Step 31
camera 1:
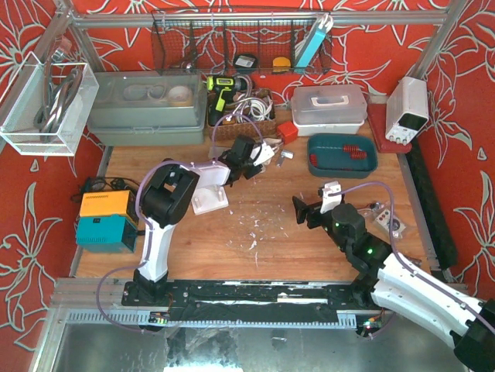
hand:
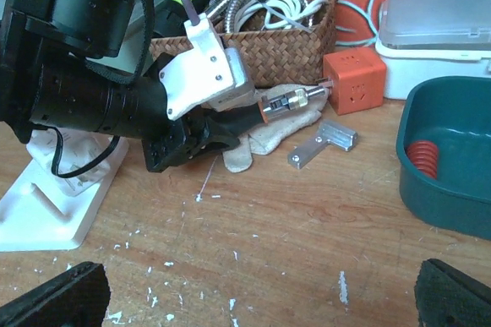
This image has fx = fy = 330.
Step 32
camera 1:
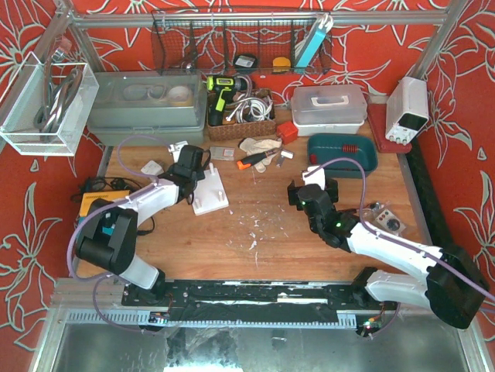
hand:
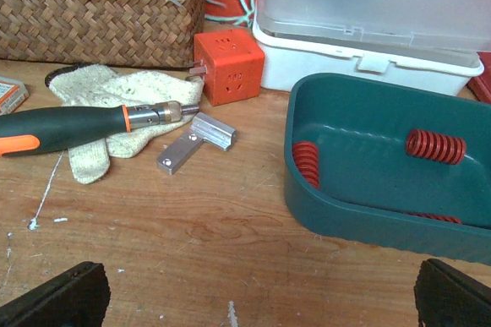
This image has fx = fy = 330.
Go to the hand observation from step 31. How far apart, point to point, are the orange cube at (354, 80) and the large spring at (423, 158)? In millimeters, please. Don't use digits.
one hundred twenty-eight millimetres
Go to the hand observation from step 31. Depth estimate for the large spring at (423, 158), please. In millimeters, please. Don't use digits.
three hundred nine millimetres
